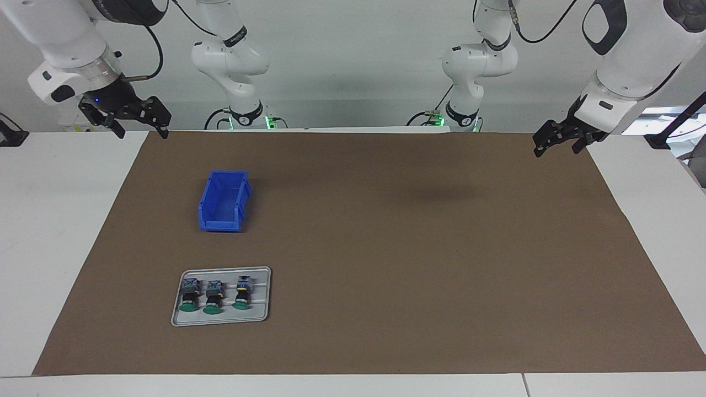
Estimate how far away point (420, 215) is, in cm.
103.9
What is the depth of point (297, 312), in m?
0.861
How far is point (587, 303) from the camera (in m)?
0.887
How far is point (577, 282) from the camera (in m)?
0.925
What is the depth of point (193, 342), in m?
0.817
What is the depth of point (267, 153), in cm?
117.8
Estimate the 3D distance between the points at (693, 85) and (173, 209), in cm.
283.6
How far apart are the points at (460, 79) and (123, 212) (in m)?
1.163
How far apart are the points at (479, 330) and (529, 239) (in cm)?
32.6
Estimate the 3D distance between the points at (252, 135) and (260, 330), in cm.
69.0
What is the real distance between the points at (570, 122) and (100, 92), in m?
0.861
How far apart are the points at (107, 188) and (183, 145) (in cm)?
26.7
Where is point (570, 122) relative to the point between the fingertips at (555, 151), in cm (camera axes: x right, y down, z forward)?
-3.5, -4.3, -10.5
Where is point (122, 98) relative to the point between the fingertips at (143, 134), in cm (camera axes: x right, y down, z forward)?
3.8, -4.2, -12.3
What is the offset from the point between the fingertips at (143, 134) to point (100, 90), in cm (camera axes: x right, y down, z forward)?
1.9, -4.8, -15.0
